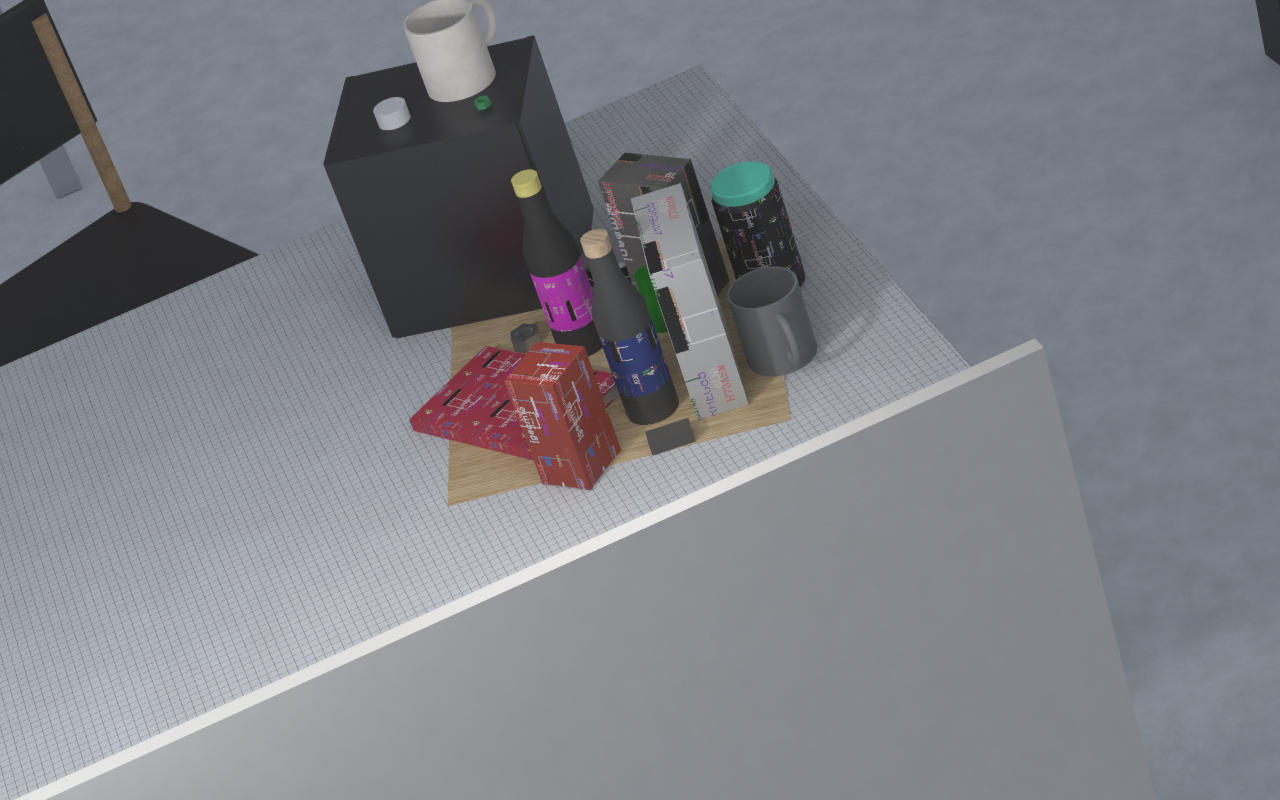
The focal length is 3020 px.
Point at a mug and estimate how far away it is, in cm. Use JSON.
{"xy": [452, 47], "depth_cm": 345.0}
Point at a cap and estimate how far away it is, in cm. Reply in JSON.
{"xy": [391, 113], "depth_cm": 346.4}
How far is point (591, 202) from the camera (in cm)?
369.7
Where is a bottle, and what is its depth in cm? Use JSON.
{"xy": [628, 336], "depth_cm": 323.6}
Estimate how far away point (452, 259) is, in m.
3.52
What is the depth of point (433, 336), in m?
3.57
